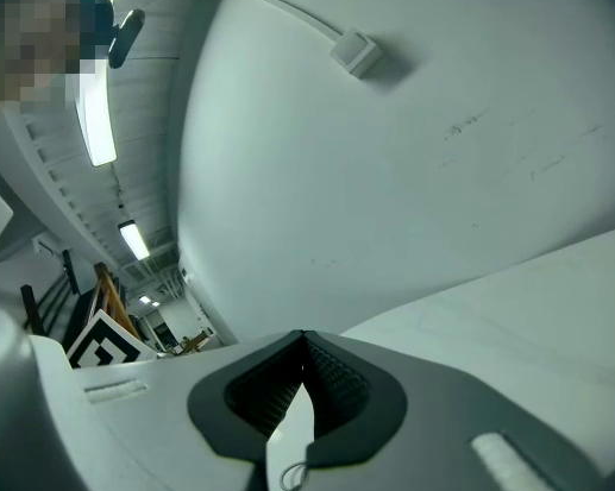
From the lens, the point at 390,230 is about 41.7 cm away.
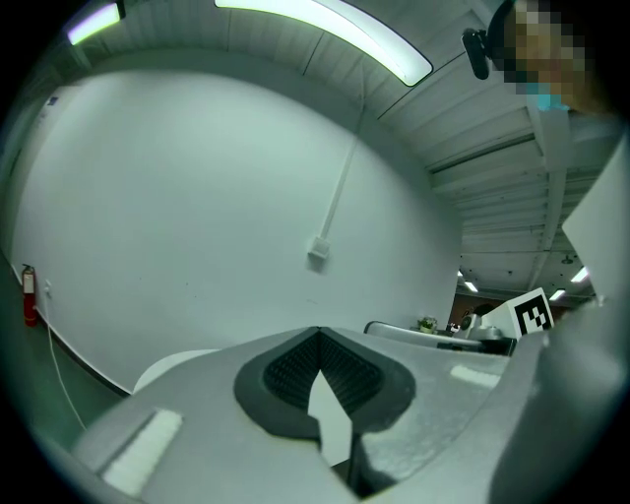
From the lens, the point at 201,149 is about 51.8 cm away.
